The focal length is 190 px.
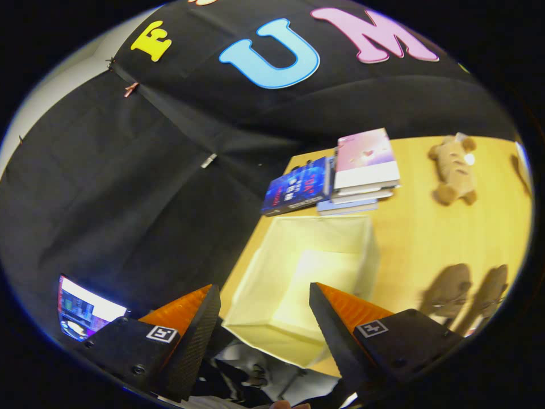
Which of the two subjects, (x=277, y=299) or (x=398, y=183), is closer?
(x=398, y=183)

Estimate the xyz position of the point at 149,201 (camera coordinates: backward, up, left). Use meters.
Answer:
(-0.758, 0.020, 0.588)

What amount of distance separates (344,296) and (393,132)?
2.388ft

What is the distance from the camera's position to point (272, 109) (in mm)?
696

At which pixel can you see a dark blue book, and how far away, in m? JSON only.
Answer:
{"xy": [296, 187], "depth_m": 0.606}

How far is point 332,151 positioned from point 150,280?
1.060m

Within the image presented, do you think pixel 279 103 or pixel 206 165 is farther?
pixel 206 165

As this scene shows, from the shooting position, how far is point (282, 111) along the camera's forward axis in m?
0.691

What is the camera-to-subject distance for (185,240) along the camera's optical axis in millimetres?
846

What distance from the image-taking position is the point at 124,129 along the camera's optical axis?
26.77 inches

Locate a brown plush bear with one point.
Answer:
(454,169)

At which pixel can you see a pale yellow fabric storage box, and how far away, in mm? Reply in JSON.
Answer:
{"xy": [259, 295], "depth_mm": 351}

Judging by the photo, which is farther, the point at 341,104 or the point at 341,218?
the point at 341,104

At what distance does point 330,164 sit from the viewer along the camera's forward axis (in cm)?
56.0

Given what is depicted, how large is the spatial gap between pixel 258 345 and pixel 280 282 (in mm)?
196

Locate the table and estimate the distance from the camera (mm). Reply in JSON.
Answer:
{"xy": [424, 232], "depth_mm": 312}

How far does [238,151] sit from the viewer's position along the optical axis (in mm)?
995

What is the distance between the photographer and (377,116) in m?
0.533

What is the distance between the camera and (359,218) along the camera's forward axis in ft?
0.874

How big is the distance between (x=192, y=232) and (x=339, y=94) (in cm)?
96.0

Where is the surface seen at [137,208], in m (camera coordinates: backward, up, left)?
(-0.713, -0.013, 0.633)

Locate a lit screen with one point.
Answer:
[86,312]
